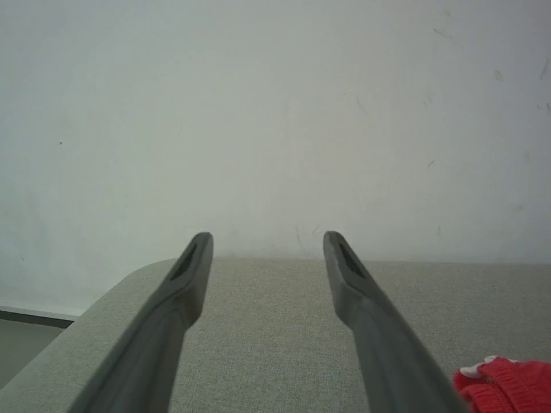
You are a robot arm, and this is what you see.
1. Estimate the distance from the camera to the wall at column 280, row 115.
around 48.6 centimetres
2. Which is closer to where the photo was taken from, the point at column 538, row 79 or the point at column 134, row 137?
the point at column 538, row 79
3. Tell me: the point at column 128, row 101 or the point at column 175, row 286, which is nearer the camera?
the point at column 175, row 286
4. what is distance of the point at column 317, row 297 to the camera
around 36.6 centimetres
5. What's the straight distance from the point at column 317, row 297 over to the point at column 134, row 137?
around 46.4 centimetres
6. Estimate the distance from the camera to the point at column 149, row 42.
around 47.6 centimetres
